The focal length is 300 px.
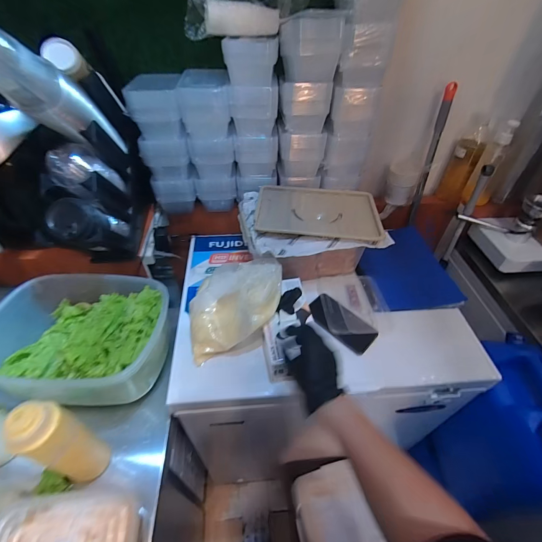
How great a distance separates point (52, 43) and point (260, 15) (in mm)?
434

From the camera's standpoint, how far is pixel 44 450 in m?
0.475

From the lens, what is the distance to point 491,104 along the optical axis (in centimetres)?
84.4

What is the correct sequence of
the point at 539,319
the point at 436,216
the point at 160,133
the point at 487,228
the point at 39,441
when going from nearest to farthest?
the point at 39,441 < the point at 160,133 < the point at 539,319 < the point at 487,228 < the point at 436,216

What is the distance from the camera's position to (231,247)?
91.0 cm

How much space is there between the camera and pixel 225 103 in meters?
0.718

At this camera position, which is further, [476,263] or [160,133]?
[476,263]

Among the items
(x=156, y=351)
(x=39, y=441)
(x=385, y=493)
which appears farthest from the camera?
(x=156, y=351)

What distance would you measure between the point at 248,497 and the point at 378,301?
0.935 metres

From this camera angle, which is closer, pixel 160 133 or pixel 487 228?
pixel 160 133

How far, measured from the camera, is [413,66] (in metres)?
0.832

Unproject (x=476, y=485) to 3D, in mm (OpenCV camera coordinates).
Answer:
(579, 604, 845)

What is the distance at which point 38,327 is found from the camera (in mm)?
694

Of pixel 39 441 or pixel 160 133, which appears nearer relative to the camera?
pixel 39 441

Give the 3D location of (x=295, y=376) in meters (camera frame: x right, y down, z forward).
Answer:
(0.037, 0.163, 0.460)

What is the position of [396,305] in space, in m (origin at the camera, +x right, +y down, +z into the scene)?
(0.356, 0.098, 0.849)

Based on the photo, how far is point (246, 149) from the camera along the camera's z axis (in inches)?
31.41

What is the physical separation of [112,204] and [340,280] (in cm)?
61.4

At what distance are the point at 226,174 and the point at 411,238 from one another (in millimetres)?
584

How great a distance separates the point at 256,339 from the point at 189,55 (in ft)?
2.468

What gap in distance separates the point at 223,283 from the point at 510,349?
2.307 ft

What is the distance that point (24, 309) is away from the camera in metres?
0.662

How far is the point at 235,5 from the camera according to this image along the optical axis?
2.163 ft
